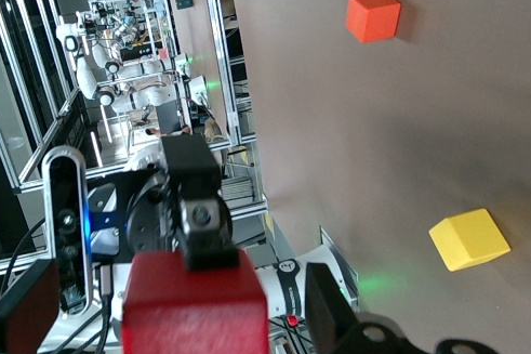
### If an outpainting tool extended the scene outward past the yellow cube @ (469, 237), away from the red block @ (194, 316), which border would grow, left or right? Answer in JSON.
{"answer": "right"}

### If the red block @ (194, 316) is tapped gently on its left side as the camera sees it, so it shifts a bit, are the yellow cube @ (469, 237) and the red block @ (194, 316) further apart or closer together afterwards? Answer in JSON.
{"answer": "closer together"}

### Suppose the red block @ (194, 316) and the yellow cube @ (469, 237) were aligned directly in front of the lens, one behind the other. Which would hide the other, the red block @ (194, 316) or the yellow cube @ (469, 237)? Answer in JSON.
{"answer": "the red block"}

